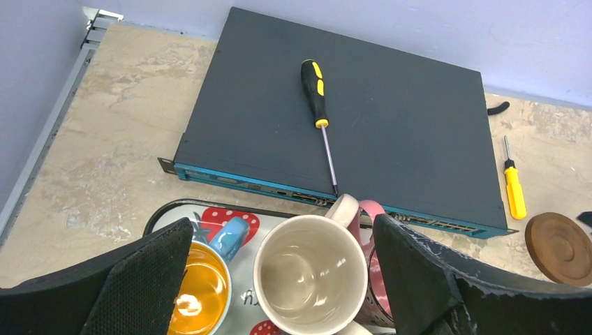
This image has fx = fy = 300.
Which side edge of the image does the pink cup at (x=375, y=314) manage to be nearer to than the blue-handled cup at (x=202, y=301), left or right?
Right.
If I drag the blue-handled cup at (x=202, y=301) straight toward the pink cup at (x=375, y=314), which way does it move in the image, right or left?
Right.
